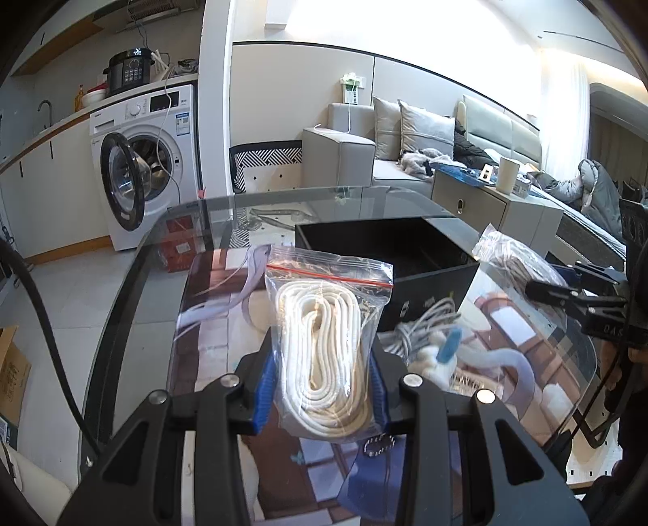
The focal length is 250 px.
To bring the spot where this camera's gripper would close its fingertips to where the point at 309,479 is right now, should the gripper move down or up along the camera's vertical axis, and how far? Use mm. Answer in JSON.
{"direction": "down", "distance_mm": 114}

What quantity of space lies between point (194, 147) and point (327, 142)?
67.6cm

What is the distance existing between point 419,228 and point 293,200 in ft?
1.18

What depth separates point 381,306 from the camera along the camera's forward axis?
0.440 ft

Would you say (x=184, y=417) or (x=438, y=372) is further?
(x=438, y=372)

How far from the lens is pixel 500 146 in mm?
1840

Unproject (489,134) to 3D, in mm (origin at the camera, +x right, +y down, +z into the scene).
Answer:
(1633, -1307, 1752)

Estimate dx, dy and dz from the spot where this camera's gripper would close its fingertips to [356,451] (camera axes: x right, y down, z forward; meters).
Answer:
(0.026, 0.102, 0.018)

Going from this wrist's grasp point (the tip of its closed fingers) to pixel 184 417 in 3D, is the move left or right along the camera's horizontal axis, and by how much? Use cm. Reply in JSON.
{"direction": "left", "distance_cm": 4.5}

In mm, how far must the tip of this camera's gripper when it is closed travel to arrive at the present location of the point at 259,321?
141

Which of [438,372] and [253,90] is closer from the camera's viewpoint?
[438,372]

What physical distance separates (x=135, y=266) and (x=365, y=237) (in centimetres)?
36.1

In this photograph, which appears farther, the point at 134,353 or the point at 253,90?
the point at 253,90

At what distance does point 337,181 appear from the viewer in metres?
1.12

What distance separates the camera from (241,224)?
448 millimetres

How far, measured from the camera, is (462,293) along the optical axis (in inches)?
9.93

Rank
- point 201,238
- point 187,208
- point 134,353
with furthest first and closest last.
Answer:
point 187,208 → point 201,238 → point 134,353

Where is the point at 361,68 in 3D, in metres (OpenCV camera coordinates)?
(0.291, -1.476, 1.375)

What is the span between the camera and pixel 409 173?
1260 millimetres

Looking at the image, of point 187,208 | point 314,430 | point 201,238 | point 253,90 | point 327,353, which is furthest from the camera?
point 253,90

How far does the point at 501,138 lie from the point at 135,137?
3029 mm

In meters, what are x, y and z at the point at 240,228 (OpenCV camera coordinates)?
(-0.151, -0.075, 0.436)

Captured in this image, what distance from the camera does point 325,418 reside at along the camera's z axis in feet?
0.28

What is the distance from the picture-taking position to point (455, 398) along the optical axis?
70mm

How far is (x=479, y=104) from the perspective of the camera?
157.8 centimetres

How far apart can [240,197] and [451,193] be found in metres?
0.83

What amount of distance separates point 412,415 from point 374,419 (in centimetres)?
2.8
